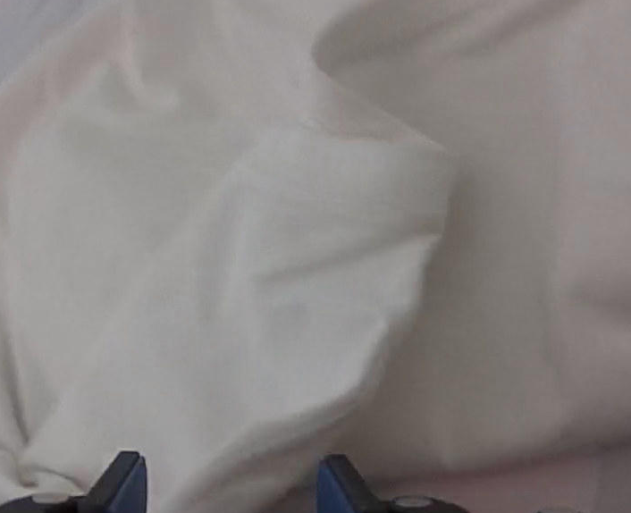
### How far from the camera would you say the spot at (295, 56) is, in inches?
approx. 10.5 in

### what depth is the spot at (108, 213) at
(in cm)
approx. 29.7 cm

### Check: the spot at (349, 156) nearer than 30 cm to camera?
yes

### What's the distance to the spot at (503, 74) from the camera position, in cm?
approx. 23.1 cm

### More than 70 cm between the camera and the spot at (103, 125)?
no

